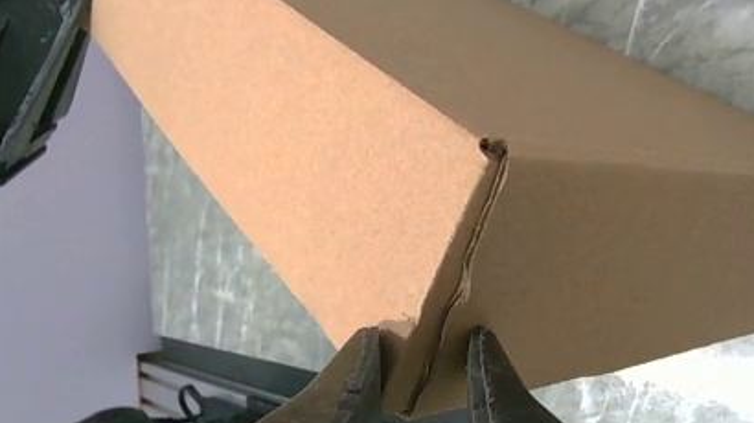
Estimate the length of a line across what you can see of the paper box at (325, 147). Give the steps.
Real size ≈ 25.4 cm
Endpoints: (100, 43), (732, 336)
Size in the image = √((732 - 100)² + (336 - 43)²) = 697 px
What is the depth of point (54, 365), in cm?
76.5
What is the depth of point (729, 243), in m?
0.195
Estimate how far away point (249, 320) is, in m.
0.615
